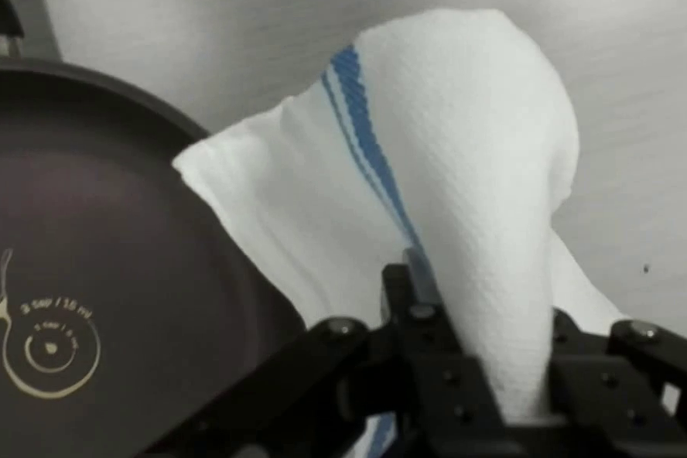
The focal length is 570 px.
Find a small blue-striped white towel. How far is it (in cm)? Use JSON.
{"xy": [416, 155], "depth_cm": 13.1}
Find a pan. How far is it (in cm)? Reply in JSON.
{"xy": [66, 308], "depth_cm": 34.6}
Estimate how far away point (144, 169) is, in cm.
33.8
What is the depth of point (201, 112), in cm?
34.5
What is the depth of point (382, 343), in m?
0.124
